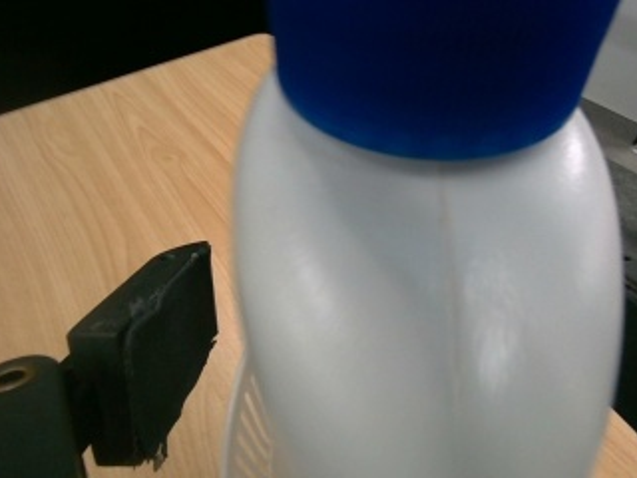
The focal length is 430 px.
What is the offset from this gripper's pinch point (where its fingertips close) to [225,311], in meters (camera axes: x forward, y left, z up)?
(0.166, 0.074, -0.039)

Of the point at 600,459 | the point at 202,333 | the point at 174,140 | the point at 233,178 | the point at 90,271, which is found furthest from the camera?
the point at 174,140

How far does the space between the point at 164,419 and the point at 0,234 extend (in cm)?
33.3

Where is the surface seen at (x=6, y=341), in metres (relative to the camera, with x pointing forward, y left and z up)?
(0.273, 0.188, -0.062)

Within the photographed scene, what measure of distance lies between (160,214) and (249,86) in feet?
0.618

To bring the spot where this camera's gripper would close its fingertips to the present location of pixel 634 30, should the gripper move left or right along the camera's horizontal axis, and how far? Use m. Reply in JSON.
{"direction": "right", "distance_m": 0.854}

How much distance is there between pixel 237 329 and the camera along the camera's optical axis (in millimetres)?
268

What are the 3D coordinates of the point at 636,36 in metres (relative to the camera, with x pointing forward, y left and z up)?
(1.130, -0.878, 0.560)

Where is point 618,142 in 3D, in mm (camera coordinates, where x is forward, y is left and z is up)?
(1255, -915, 295)

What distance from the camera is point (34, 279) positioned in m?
0.303

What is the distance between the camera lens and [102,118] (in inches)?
16.87

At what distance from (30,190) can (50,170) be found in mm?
25

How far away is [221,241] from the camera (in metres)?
0.316

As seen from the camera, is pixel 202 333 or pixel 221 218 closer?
pixel 202 333

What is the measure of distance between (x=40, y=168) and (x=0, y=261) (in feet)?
0.336

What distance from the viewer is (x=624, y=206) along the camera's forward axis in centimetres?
109.0

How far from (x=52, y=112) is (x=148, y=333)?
1.503 feet

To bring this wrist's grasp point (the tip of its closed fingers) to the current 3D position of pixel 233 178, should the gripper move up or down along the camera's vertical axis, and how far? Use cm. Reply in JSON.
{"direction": "up", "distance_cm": 5.6}

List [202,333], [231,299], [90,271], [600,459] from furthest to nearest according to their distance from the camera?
[90,271] → [231,299] → [600,459] → [202,333]

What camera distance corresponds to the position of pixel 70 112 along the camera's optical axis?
1.436ft

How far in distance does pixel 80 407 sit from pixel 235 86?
43.6cm

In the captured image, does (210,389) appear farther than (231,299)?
No

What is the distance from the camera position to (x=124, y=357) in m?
0.065

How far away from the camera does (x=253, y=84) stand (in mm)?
457

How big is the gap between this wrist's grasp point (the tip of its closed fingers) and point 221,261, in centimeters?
21.0

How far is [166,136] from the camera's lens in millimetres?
404

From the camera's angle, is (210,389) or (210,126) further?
(210,126)
